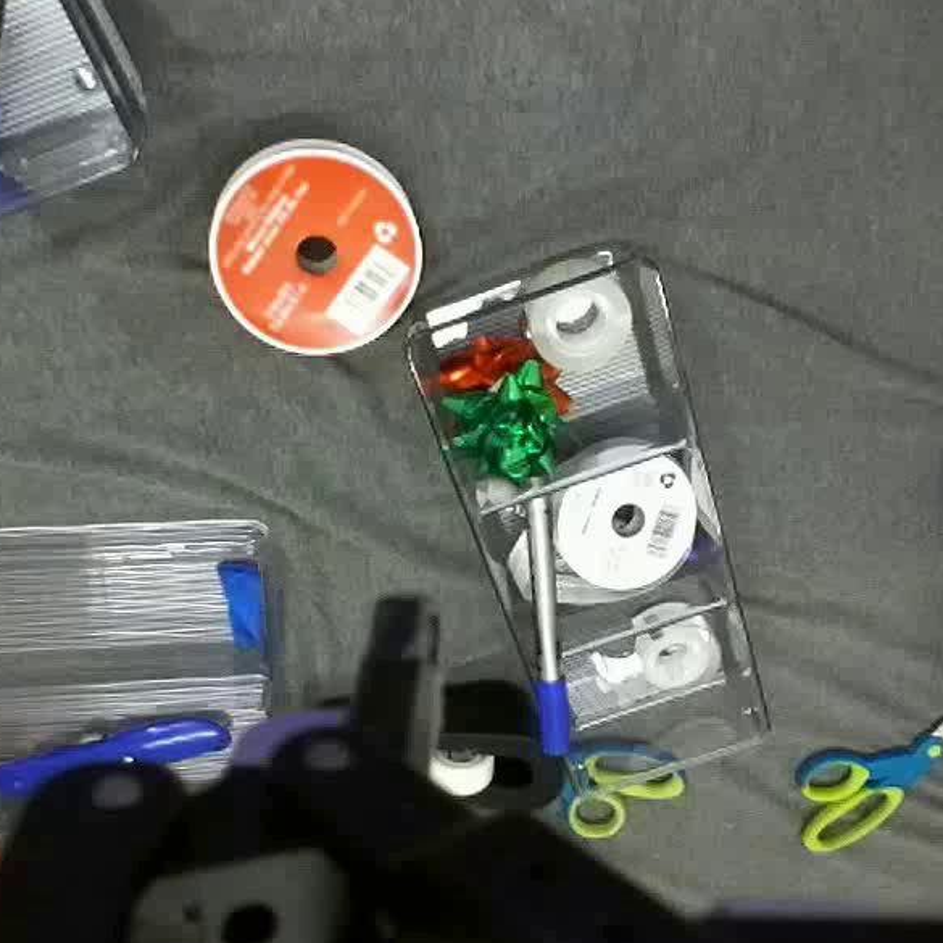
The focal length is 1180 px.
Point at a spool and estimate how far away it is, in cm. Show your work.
Position in the image: (310, 232)
Endpoints: (208, 247), (421, 247)
Size in pixels = 421 - 208 = 213 px
Physical size ≈ 9.9 cm
Distance from the camera = focal length * physical size / size in pixels = 1180 * 9.9 / 213 = 54.8 cm
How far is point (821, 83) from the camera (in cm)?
57.6
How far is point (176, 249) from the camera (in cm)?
57.1
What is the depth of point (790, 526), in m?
0.72
